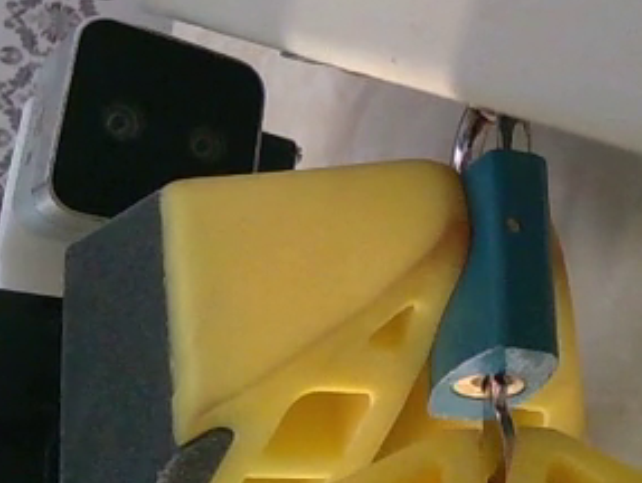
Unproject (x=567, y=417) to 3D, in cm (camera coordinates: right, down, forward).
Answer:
(3.4, 2.5, 12.2)

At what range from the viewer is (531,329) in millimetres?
93

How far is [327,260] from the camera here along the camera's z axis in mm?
101

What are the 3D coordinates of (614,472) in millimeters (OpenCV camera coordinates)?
(27, 21, 79)

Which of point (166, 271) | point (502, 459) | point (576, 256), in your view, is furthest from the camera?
point (576, 256)

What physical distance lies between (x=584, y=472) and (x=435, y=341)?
1.08 inches

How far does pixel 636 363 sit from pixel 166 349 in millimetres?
94

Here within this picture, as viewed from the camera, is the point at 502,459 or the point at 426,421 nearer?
the point at 502,459

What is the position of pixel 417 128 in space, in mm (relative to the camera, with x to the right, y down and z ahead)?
(28, -33, 253)

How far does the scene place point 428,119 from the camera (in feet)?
0.81

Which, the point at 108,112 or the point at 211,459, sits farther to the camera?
the point at 108,112

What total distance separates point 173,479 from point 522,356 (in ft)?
0.13

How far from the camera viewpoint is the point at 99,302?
0.401ft

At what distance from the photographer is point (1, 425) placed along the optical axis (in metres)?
0.14

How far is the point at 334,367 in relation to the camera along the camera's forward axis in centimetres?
9.9

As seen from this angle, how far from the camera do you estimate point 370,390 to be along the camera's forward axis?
0.10m

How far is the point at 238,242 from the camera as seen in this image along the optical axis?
105 mm

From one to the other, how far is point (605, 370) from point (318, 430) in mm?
81

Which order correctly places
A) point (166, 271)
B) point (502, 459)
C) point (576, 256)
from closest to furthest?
point (502, 459)
point (166, 271)
point (576, 256)

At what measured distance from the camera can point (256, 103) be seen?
196mm

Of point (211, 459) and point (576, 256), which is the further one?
point (576, 256)

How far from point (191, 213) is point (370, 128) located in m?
0.18

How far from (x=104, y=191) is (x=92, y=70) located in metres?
0.02
